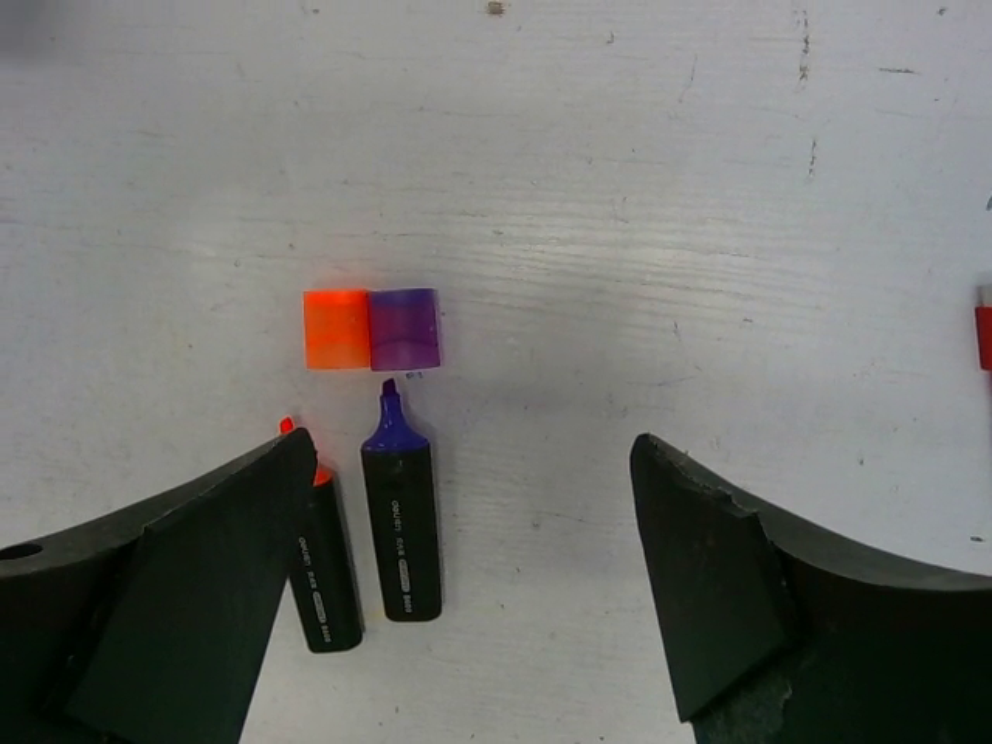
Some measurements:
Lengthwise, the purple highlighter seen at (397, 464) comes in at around ten centimetres.
